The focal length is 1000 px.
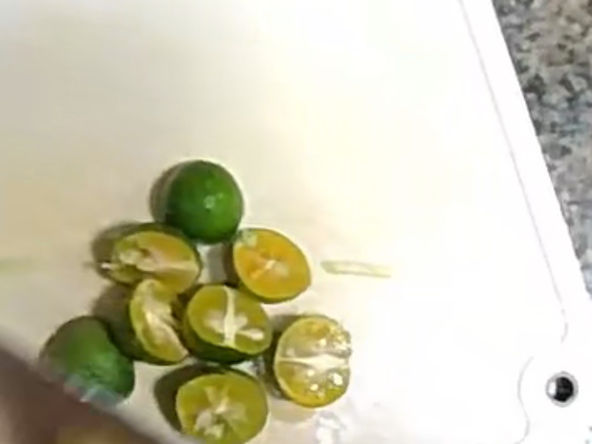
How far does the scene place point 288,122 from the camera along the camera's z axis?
0.378 metres

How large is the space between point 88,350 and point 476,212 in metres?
0.154

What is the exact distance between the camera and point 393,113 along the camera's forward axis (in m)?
0.384

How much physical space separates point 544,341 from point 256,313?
0.111m

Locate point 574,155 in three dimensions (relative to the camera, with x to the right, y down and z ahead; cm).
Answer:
(11.0, -2.6, 40.0)

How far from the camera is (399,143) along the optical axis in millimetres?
384

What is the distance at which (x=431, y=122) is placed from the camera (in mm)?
385

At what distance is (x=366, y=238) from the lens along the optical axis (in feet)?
1.247

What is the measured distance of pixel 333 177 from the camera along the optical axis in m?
0.380

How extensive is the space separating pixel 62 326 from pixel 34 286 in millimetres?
19

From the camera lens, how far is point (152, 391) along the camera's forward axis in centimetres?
36.0

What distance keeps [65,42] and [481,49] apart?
6.17 inches

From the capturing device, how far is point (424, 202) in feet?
1.257

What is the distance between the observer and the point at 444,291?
381mm

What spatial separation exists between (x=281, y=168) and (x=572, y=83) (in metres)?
0.123

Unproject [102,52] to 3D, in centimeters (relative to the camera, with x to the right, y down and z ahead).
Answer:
(-7.1, -6.1, 36.8)

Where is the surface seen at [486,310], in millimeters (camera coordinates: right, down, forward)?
(72, 34, 380)
